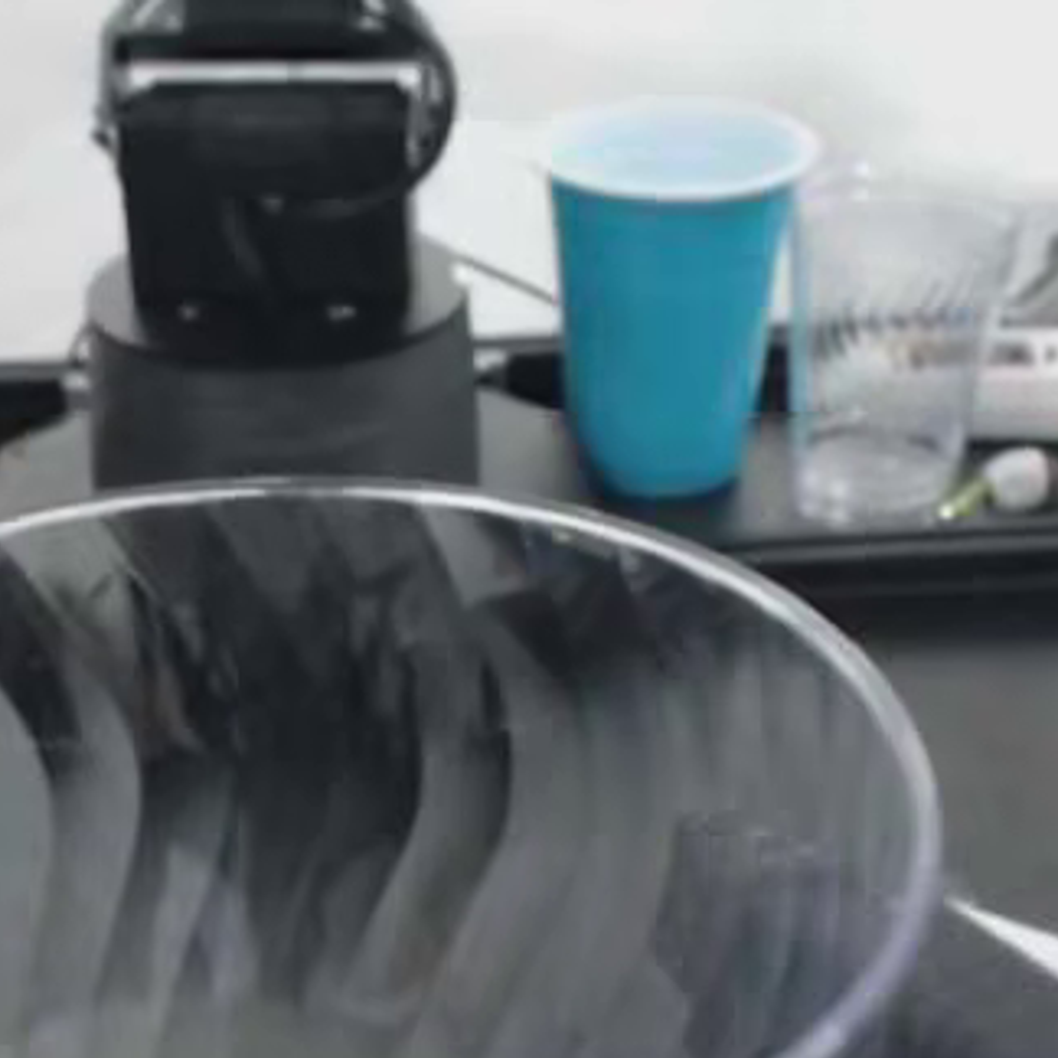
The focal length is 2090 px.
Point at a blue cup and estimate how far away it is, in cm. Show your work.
Location: (671, 187)
Opposite edges: (600, 481), (696, 100)
Size in the image = √((696 - 600)² + (481 - 100)²) = 393 px
Real size ≈ 13.5 cm
Depth = focal length × real size / size in the image = 2090 × 13.5 / 393 = 71.8 cm
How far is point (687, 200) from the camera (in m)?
0.666
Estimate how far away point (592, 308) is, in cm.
70.2
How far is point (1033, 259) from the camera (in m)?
0.798
